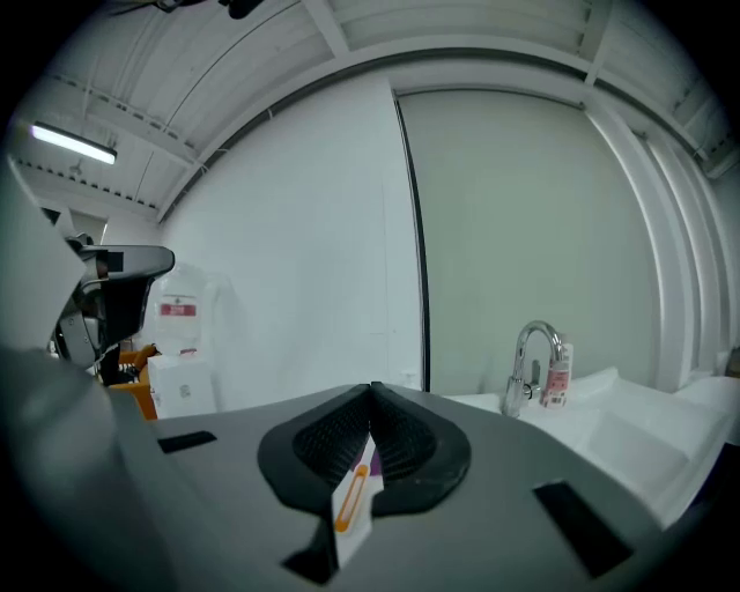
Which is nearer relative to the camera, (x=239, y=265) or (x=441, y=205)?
(x=441, y=205)

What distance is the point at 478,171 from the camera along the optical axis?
614mm

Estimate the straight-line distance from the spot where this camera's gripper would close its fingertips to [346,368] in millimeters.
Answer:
474

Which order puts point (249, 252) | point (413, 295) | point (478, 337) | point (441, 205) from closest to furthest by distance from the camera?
point (413, 295) → point (478, 337) → point (441, 205) → point (249, 252)

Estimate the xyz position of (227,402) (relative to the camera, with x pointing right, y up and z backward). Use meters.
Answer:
(-0.838, -0.622, -0.748)

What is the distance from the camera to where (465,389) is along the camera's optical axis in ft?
1.824

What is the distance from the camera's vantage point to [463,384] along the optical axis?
0.560m

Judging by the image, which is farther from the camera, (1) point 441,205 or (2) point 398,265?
(1) point 441,205

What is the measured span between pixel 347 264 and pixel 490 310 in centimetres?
53.9

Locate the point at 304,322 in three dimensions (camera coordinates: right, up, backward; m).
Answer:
(-0.239, -0.093, -0.601)

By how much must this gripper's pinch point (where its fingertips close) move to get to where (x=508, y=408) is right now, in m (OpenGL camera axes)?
(0.364, -0.241, -0.232)

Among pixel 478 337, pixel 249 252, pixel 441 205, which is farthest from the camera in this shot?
pixel 249 252

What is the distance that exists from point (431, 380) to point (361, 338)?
1.062ft

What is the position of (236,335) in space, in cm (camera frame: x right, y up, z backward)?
(-66.8, -19.7, -72.9)

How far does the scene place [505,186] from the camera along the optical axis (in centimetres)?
57.5

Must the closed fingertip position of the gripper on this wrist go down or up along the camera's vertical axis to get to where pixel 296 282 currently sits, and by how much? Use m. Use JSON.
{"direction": "up", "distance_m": 0.104}

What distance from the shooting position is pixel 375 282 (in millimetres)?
535

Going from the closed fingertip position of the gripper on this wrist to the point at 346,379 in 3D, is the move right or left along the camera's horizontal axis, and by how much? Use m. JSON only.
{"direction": "left", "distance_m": 0.075}

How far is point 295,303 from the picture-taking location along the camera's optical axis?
2.039 ft

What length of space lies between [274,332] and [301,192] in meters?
0.611

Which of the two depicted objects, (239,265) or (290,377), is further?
(239,265)

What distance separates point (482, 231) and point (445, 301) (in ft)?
1.043

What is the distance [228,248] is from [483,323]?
51.70 inches

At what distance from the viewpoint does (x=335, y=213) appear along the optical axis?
1.986 feet

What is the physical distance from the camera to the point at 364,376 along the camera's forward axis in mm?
516

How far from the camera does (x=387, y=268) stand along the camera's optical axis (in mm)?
527

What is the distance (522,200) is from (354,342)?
2.921ft
